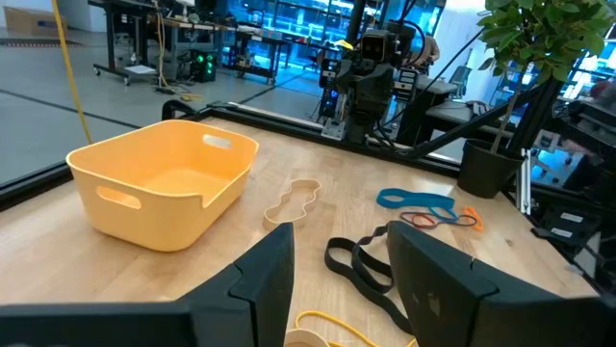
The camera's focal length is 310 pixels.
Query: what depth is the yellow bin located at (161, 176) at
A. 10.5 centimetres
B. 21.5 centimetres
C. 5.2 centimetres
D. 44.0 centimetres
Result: D
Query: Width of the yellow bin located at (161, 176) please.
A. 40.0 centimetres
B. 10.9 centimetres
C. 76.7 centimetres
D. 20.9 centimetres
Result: D
